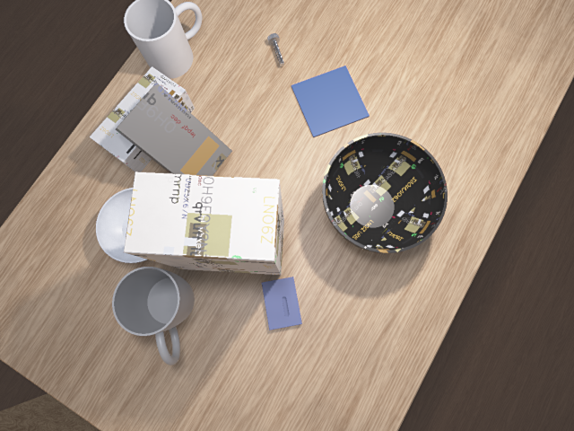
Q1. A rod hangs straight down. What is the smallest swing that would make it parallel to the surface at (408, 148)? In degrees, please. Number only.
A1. 9

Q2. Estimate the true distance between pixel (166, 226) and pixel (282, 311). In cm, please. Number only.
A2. 23.1

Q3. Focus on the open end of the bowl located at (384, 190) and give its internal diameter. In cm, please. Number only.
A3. 14.8

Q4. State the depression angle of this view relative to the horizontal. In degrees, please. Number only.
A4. 78

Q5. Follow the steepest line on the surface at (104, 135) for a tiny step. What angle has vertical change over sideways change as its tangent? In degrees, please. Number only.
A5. 0

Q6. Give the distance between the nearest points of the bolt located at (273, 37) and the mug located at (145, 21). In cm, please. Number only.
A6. 10.2

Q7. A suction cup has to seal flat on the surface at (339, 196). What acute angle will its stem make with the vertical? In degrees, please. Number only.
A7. 50

